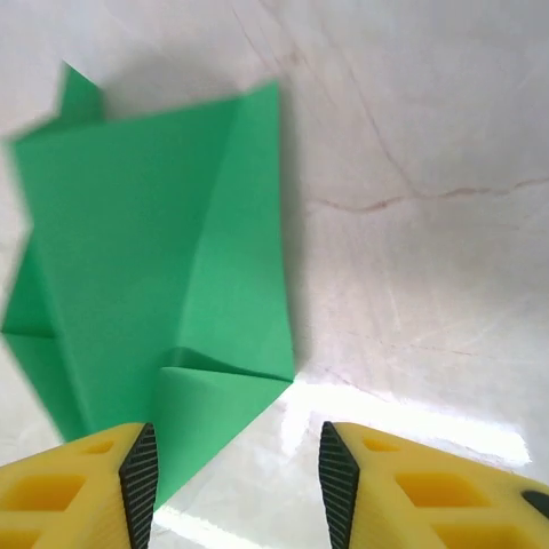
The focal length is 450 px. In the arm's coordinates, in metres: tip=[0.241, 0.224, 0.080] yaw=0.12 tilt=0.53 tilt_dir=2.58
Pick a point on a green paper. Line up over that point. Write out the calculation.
Green paper: at (148, 305)
Where the gripper would land: (318, 352)
Gap right in the image ≈ -0.058 m
Gap up in the image ≈ 0.015 m
Image right, in the arm's axes = (cos(yaw), sin(yaw)) = (cos(0.12), sin(0.12)) = (0.993, 0.120)
Image up, in the arm's axes = (-sin(yaw), cos(yaw)) = (-0.120, 0.993)
Move = gap right × image right + gap up × image up = -0.058 × (0.993, 0.120) + 0.015 × (-0.120, 0.993) = (-0.059, 0.008) m
Target = tip + move = (0.241, 0.224) + (-0.059, 0.008) = (0.182, 0.232) m
Distance to move = √((-0.059)² + 0.008²) = 0.060 m
Lined up before the move (within 0.02 m)? 0.060 ≥ 0.02, so no
